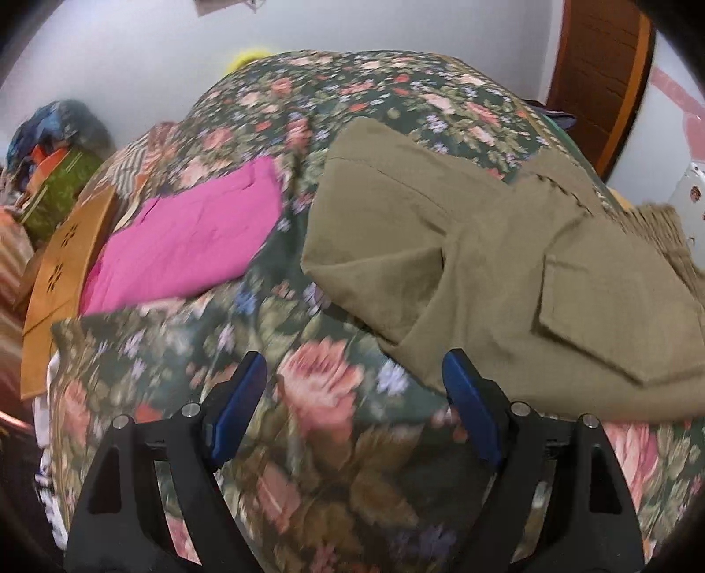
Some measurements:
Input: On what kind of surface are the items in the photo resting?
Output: A bed with a floral cover.
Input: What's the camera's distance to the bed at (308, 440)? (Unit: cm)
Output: 11.4
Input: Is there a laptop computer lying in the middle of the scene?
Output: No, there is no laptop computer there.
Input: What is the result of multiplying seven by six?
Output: Seven multiplied by six is forty-two.
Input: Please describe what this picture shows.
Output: A two-fingered gripper is positioned over a bed with a dark floral cover, on which lie a folded pink cloth and a rumpled olive-brown garment.
